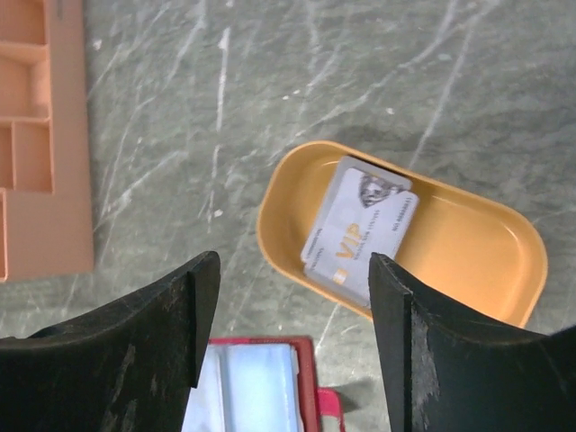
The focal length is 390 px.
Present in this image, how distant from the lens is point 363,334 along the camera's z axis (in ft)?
0.989

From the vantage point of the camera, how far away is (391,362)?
107 millimetres

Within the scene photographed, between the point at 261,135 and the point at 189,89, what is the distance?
0.325 ft

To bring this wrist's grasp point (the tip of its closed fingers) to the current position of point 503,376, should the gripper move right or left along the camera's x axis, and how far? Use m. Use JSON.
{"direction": "right", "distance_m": 0.025}

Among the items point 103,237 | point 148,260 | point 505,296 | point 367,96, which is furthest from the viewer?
point 103,237

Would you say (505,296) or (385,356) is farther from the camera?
(505,296)

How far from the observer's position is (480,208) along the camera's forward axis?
0.255m

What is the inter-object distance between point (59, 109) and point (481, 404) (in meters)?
0.478

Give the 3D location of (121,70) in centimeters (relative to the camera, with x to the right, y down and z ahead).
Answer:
(-18.1, -15.9, 43.4)

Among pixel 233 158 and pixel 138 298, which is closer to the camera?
pixel 138 298

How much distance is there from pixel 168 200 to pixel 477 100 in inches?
11.45

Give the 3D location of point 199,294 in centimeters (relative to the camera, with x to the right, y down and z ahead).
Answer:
(-2.8, 2.5, 12.4)

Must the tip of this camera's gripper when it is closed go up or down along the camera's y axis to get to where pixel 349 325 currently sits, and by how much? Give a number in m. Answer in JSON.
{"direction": "down", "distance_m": 0.068}

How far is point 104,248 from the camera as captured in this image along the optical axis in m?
0.435

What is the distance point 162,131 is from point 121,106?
0.068m

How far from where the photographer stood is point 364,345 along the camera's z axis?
0.301m

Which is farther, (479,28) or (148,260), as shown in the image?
(148,260)

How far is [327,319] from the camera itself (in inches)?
12.42

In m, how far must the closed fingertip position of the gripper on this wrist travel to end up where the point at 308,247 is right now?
0.145

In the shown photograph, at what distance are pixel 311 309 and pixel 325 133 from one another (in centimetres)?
14.5

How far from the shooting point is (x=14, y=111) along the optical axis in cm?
44.6

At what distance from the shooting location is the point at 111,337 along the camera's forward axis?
0.073 meters

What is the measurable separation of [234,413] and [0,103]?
40.4cm

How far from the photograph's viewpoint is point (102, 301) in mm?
433

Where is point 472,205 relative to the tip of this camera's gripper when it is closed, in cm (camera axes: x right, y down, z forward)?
(12.2, -2.5, 10.7)

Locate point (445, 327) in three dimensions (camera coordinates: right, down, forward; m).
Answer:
(0.031, 0.022, 0.074)

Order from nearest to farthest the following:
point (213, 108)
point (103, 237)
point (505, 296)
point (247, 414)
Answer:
point (505, 296) < point (247, 414) < point (213, 108) < point (103, 237)
